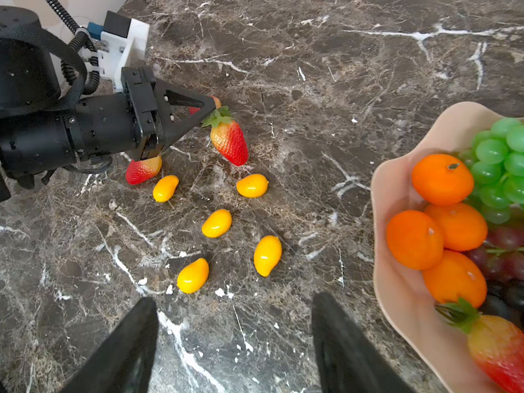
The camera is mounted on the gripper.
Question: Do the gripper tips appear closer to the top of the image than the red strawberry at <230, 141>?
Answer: No

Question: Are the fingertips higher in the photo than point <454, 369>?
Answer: Yes

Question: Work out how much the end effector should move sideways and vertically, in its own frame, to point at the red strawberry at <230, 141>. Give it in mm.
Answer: Left by 2mm, down by 38mm

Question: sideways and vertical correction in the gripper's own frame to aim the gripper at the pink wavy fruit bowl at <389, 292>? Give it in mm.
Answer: Right by 120mm, down by 90mm

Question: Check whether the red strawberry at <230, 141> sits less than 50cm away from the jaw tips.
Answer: Yes

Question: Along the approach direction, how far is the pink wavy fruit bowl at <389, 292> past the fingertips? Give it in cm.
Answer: 7.5cm

